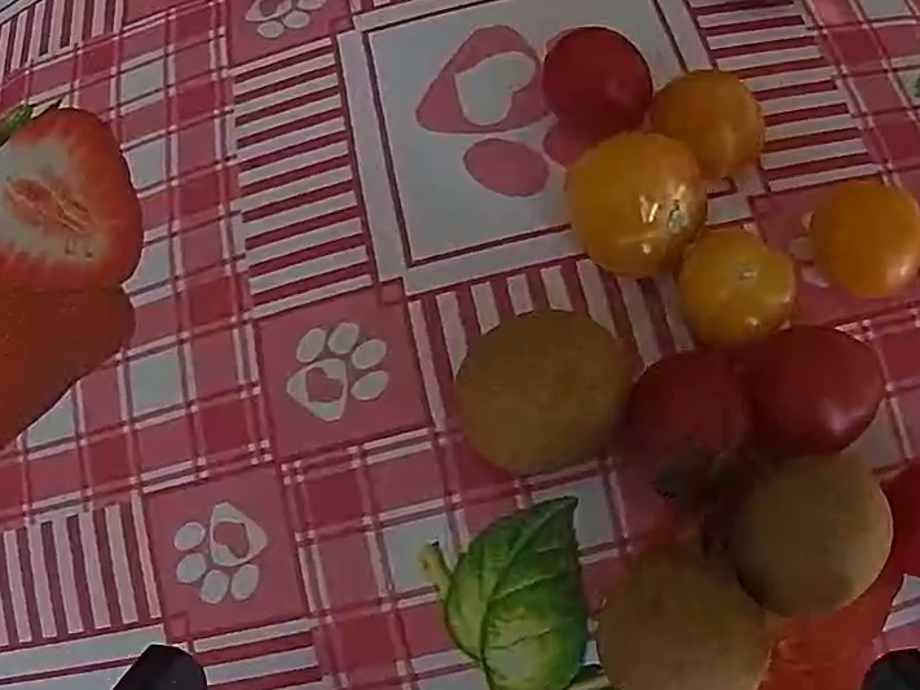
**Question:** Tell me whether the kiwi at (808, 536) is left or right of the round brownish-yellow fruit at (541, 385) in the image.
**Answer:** right

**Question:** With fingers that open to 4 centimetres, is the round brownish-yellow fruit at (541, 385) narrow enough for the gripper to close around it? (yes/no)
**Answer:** yes

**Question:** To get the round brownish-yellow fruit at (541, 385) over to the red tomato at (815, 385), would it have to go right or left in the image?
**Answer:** right

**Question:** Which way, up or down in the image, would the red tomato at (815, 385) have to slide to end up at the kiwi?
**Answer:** down

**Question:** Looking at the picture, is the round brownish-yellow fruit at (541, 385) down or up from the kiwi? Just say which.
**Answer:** up

